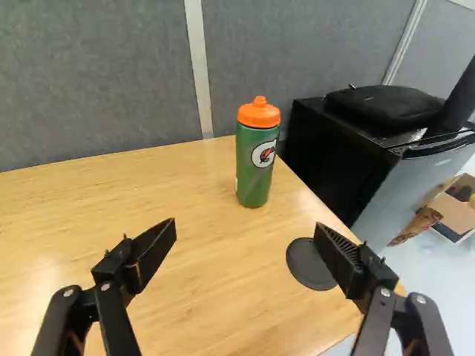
**What gripper opening do I need for the green bottle located at (253, 185)?**
0.074 m

**Range to the wooden desk located at (89, 193)?**
0.424 m

**Please estimate how far the flat black disc located at (309, 263) lies from the wooden desk located at (89, 193).**
0.518 m

**For this photo, is the green bottle located at (253, 185) or the black bag located at (393, 106) closer to the camera?**
the green bottle

**Tell me the distance from the camera to the flat black disc located at (309, 263).**
0.319 m

